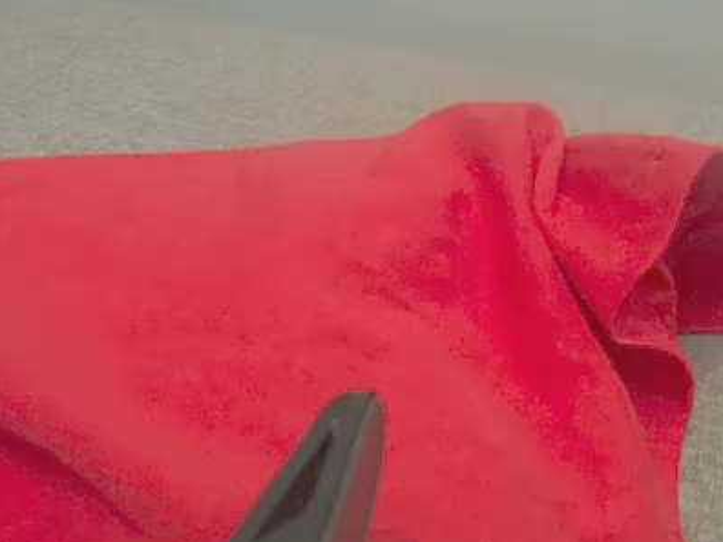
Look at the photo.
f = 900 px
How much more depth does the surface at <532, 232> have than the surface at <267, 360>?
3.3 centimetres
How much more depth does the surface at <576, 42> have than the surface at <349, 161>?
45.0 centimetres
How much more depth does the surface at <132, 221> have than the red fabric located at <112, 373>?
4.2 centimetres
